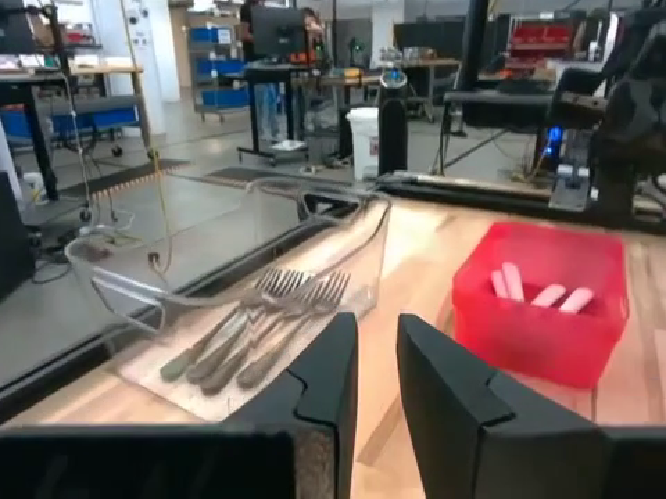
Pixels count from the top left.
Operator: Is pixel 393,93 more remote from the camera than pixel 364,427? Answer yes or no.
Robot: Yes.
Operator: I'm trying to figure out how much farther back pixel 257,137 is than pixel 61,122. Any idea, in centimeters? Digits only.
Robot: 101
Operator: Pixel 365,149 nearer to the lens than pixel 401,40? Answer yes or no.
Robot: Yes.
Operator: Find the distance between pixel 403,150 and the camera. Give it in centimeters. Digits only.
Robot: 209
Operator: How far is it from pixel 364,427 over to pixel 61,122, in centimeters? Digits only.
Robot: 428
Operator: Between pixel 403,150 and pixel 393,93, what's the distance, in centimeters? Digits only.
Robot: 26
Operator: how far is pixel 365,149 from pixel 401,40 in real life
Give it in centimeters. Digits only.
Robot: 247
